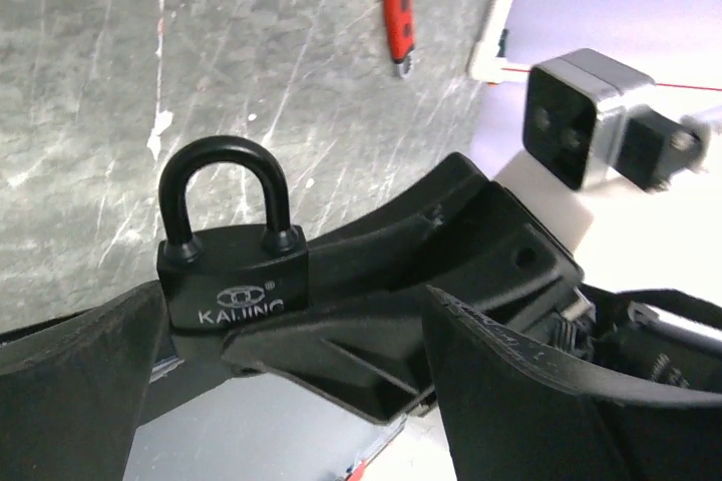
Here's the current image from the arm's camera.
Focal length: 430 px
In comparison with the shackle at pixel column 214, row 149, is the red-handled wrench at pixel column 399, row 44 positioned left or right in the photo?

right

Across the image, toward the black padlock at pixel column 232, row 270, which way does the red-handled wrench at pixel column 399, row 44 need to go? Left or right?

left

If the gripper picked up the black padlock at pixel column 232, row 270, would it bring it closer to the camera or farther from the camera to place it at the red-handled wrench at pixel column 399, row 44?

farther

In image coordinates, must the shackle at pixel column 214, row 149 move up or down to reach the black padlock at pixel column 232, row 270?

down

